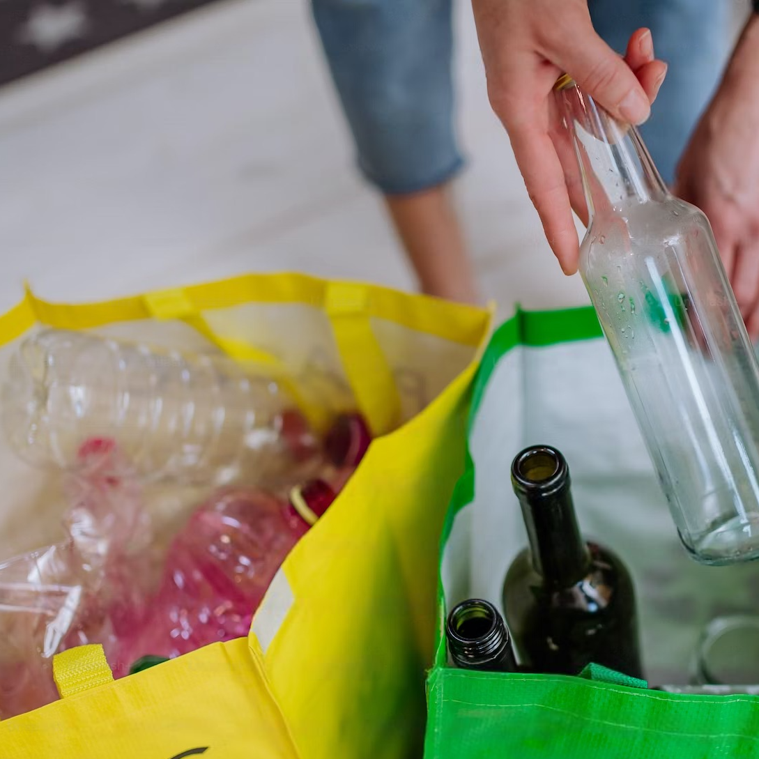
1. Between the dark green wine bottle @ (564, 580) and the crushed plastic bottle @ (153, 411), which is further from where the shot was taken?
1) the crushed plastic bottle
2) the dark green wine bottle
1)
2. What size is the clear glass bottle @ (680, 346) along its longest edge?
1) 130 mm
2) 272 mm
2)
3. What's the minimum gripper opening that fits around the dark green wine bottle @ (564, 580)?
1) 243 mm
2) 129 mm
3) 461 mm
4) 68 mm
4)
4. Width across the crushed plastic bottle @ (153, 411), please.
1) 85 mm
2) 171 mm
1)
